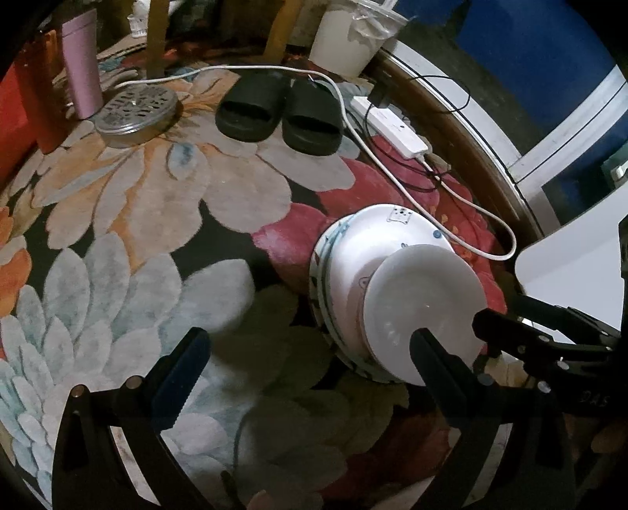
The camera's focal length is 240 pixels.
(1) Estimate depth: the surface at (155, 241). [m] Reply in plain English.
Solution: The z-distance from the camera to the surface at (155, 241) is 0.217 meters.
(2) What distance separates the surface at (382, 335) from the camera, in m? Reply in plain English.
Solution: Along the camera's viewing axis, the surface at (382, 335) is 0.169 meters out.
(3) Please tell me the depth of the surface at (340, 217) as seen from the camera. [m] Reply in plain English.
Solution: Relative to the camera, the surface at (340, 217) sits at a depth of 0.308 meters.
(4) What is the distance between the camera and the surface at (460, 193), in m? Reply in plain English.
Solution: The camera's distance to the surface at (460, 193) comes out to 0.457 meters.
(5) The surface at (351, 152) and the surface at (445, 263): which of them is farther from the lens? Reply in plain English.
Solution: When the surface at (351, 152) and the surface at (445, 263) are compared by camera distance, the farther is the surface at (351, 152).
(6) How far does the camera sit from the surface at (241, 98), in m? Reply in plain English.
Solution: In camera coordinates, the surface at (241, 98) has a depth of 0.286 meters.
